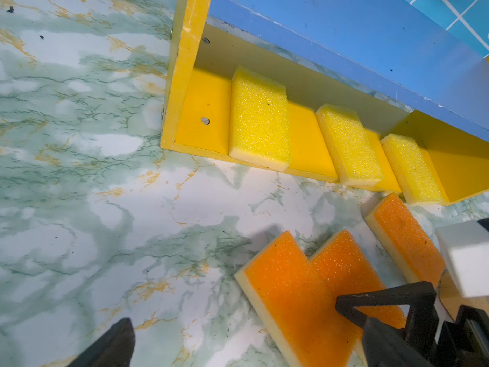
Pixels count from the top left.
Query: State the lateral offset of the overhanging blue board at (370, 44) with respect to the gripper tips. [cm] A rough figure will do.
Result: 11 cm right, roughly.
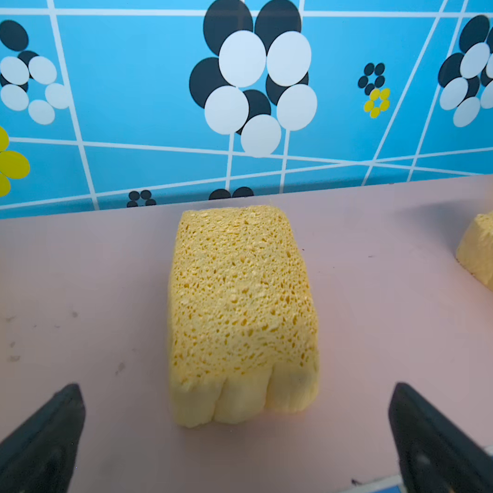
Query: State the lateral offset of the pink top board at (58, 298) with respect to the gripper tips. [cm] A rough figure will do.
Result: 10 cm left, roughly.
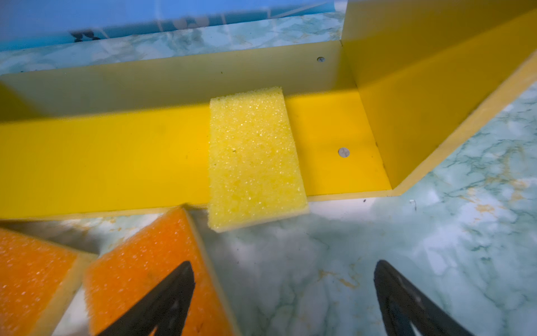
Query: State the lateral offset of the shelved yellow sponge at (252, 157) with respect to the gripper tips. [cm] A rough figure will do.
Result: 2 cm left, roughly.
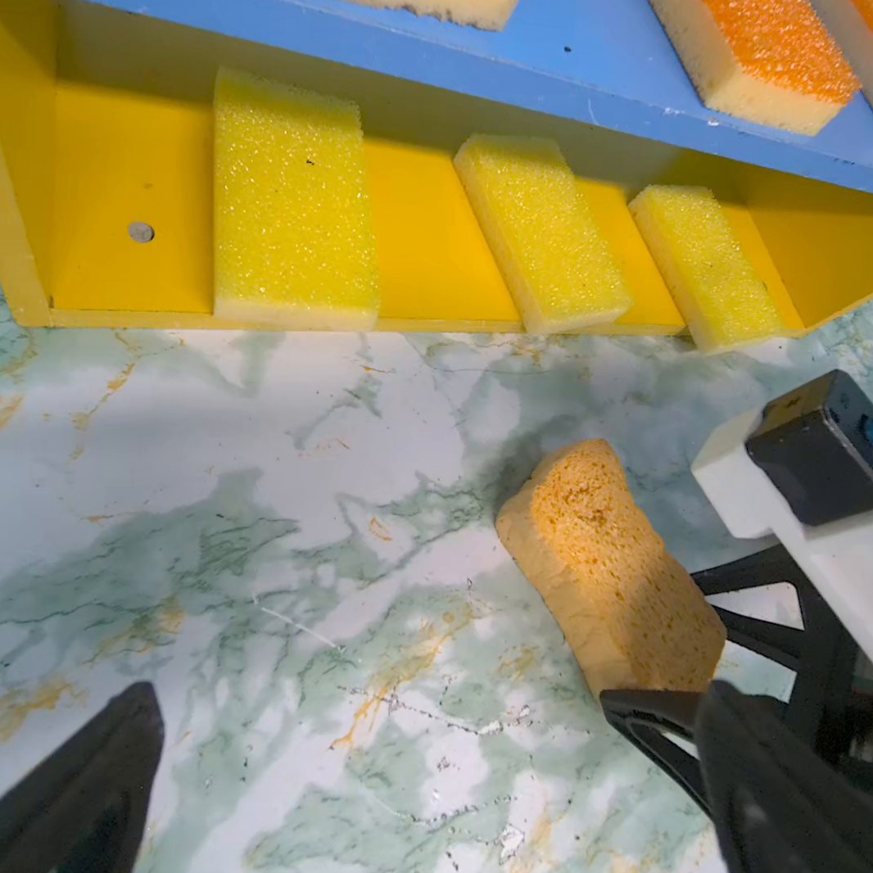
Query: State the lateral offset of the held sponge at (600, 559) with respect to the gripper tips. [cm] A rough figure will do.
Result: 8 cm right, roughly.
